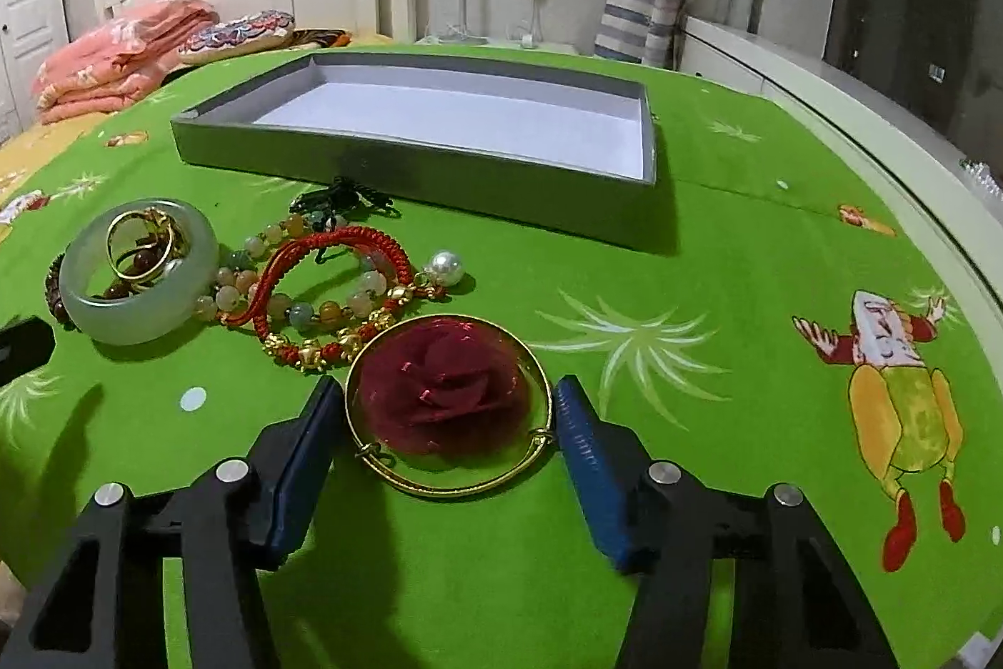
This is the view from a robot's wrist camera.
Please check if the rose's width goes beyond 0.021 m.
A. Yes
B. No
A
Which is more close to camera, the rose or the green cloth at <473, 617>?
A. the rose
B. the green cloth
B
